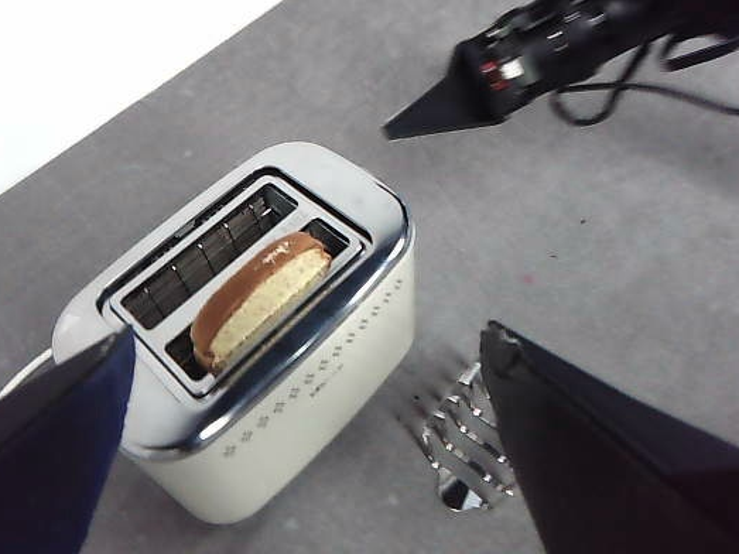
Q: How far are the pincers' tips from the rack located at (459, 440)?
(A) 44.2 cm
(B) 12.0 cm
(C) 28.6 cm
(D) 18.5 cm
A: A
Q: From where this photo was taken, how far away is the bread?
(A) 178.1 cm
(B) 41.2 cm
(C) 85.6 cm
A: B
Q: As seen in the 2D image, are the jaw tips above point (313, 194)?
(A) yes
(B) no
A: B
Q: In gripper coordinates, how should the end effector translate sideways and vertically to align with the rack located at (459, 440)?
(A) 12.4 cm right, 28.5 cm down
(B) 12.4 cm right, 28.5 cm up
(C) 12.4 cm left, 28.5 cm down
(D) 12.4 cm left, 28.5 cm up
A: A
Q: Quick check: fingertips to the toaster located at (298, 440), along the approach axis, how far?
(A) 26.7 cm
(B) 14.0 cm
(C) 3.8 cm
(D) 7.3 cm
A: A
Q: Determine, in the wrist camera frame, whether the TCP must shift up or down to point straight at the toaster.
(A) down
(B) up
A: A
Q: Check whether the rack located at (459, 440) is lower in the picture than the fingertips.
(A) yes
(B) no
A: A
